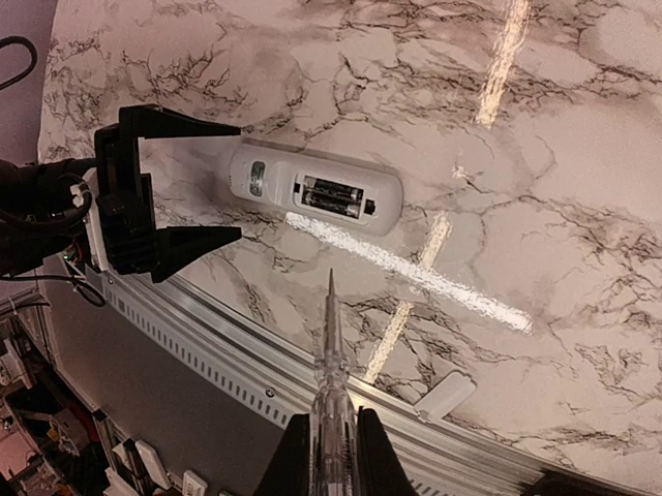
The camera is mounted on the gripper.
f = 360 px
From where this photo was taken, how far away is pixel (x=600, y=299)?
It's 204 millimetres away.
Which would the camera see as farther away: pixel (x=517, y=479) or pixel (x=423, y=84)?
Pixel (x=517, y=479), it's more distant.
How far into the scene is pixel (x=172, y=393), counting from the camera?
Depth: 459 millimetres.
